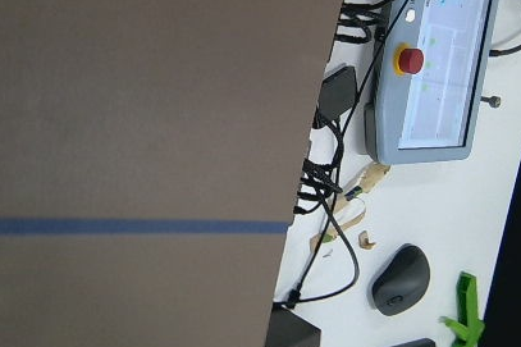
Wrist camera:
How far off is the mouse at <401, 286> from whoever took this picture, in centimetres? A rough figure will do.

Approximately 78 centimetres.

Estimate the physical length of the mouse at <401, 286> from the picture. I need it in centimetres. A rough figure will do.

About 10 centimetres, I think.

